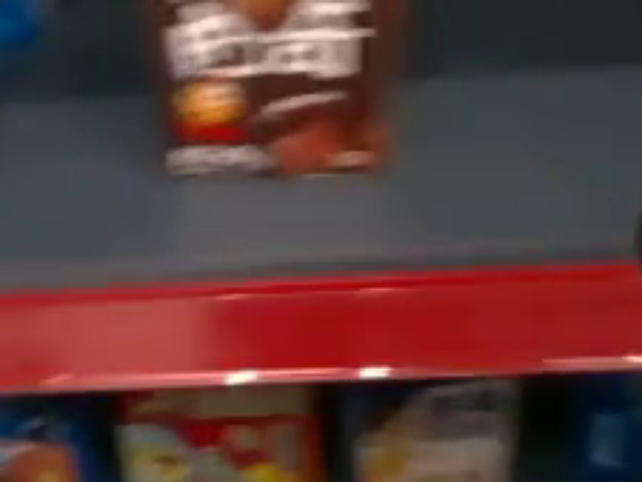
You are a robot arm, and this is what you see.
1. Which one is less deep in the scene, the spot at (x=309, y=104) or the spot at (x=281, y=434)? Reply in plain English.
I'd say the spot at (x=309, y=104).
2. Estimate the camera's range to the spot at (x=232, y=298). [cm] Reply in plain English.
Roughly 34.4 cm from the viewpoint.
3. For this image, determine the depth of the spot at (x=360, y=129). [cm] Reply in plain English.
Around 37.4 cm.
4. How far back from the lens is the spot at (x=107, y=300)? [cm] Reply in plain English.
34.3 cm from the camera.
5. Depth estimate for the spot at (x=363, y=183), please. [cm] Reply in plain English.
Around 38.2 cm.
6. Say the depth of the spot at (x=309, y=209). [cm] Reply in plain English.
Looks like 37.0 cm.
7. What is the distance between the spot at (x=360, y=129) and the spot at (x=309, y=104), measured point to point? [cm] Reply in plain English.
Straight line: 2.3 cm.
